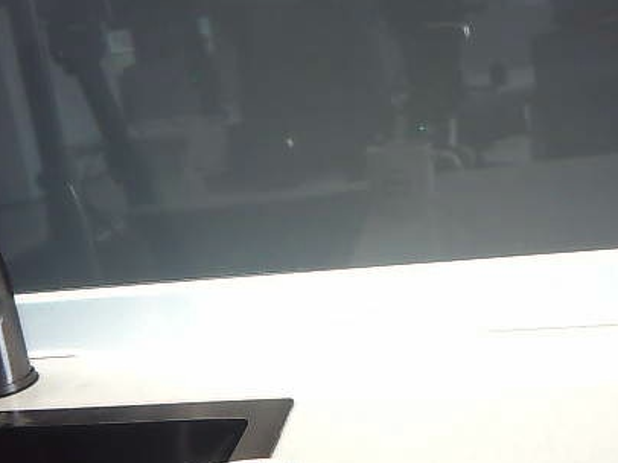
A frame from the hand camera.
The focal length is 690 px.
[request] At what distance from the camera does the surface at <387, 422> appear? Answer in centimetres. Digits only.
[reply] 43.1
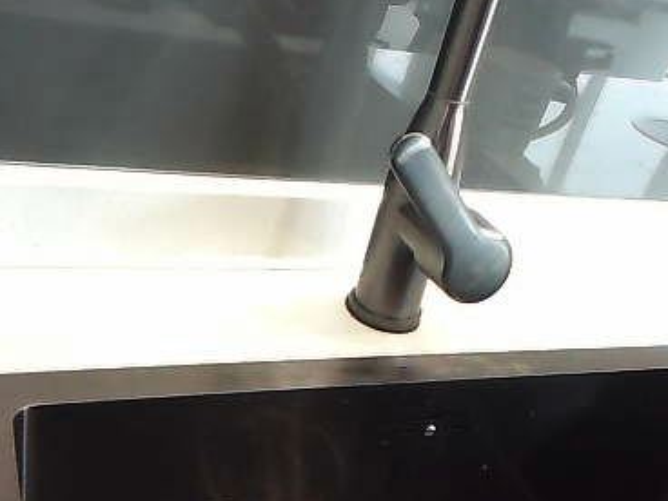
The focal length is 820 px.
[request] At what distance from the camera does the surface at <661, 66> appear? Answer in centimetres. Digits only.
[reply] 60.6
